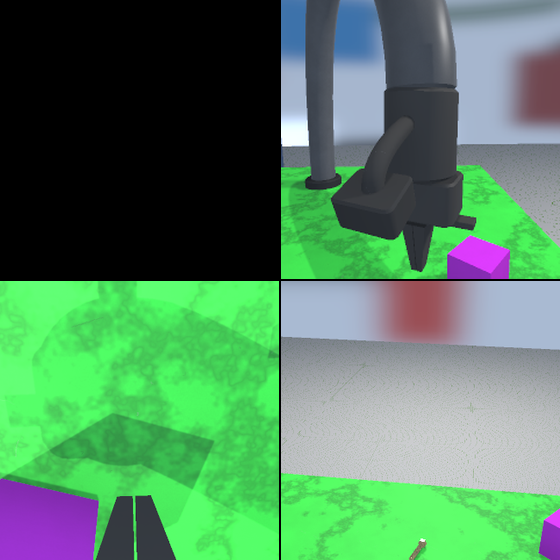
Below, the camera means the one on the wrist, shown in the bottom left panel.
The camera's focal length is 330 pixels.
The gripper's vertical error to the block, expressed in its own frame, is 0.033 metres down.
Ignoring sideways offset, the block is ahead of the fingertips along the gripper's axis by 0.018 metres.
